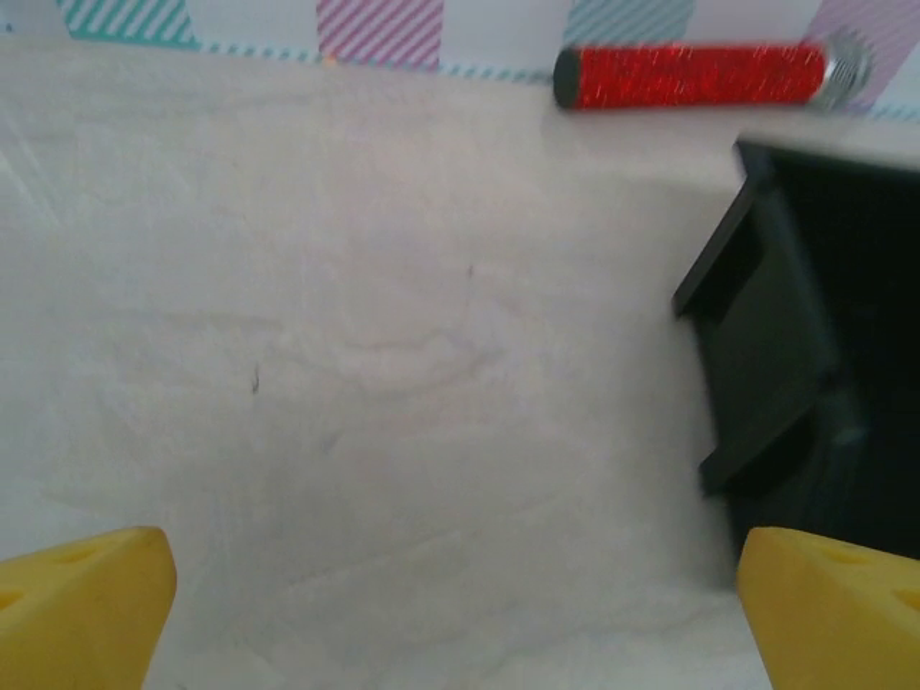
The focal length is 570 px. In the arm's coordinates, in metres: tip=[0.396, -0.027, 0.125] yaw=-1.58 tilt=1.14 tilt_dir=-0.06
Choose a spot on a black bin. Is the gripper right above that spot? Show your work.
Black bin: at (799, 293)
Going straight down, the gripper lands at: (415, 675)
Error right in the image: about 0.116 m
Error up in the image: about 0.097 m
Image right, in the arm's axes = (cos(yaw), sin(yaw)) = (cos(-1.58), sin(-1.58)) = (-0.009, -1.000)
Image up, in the arm's axes = (-sin(yaw), cos(yaw)) = (1.000, -0.009)
Move = error right * image right + error up * image up = 0.116 * (-0.009, -1.000) + 0.097 * (1.000, -0.009) = (0.096, -0.117) m
New position = tip + move = (0.396, -0.027) + (0.096, -0.117) = (0.492, -0.144) m
Length of the move = sqrt(0.096^2 + (-0.117)^2) = 0.151 m
Lined up (within 0.02 m)? 0.151 >= 0.02, so no
